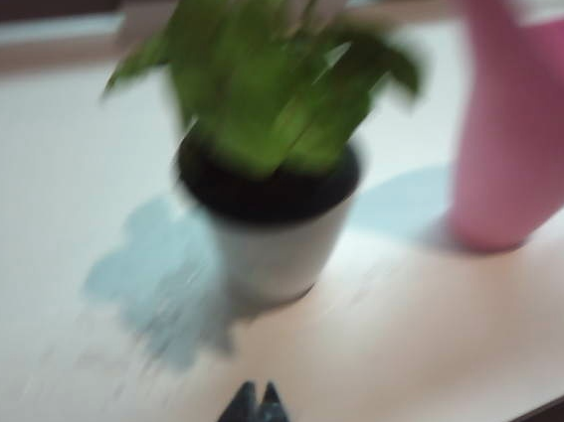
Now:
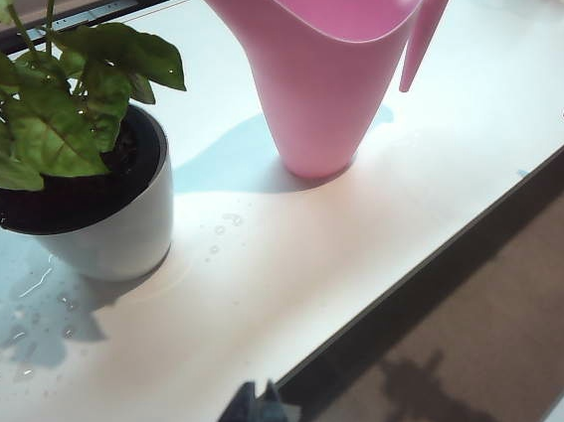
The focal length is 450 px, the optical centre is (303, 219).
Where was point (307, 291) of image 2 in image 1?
[462, 371]
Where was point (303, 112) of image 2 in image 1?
[508, 169]
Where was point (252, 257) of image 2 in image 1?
[401, 314]
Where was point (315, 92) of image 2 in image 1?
[536, 149]
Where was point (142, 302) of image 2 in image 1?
[280, 329]
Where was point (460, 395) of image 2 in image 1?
out of view
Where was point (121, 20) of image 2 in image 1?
hidden
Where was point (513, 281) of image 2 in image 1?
out of view
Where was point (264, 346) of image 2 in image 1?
[405, 419]
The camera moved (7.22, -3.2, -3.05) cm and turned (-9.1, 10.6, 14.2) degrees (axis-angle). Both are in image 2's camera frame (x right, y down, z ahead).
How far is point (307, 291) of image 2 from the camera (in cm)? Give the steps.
Match in image 1: (462, 371)
Lens distortion: small
Without the rotation = (462, 371) rotated by (9.1, -10.6, -14.2) degrees = (391, 260)
Disparity in x = 391 - 307 = 84 px
Pixels from centre = 391 - 303 = 88 px
Depth = (focal length * move right - pixels from centre * move ahead) / disparity = (450 * 7.22 - 88 * (-3.05)) / 84 = (3249 - (-268.4)) / 84 = 3517.4 / 84 = 41.9 cm
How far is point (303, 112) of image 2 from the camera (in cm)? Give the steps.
Match in image 1: (508, 169)
Lens distortion: small
Without the rotation = (508, 169) rotated by (9.1, -10.6, -14.2) degrees = (394, 62)
Disparity in x = 394 - 303 = 91 px
Pixels from centre = 394 - 303 = 91 px
Depth = (focal length * move right - pixels from centre * move ahead) / disparity = (450 * 7.22 - 91 * (-3.05)) / 91 = (3249 - (-277.55)) / 91 = 3526.55 / 91 = 38.8 cm
